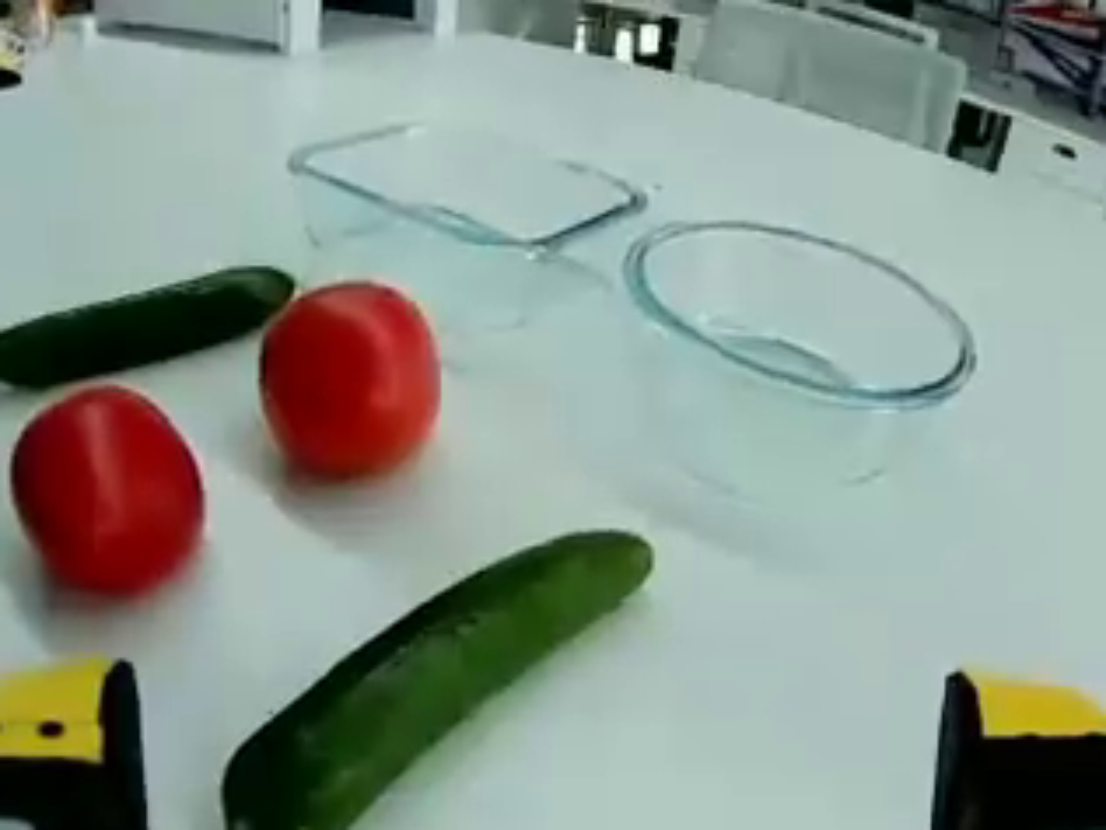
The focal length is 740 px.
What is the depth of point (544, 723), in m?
0.196
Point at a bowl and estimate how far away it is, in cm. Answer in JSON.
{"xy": [782, 411], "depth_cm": 27.1}
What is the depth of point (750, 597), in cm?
24.7
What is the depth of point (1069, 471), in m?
0.325
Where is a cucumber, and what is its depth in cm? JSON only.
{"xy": [393, 698], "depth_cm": 16.8}
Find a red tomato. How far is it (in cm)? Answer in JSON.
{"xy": [351, 376], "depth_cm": 25.4}
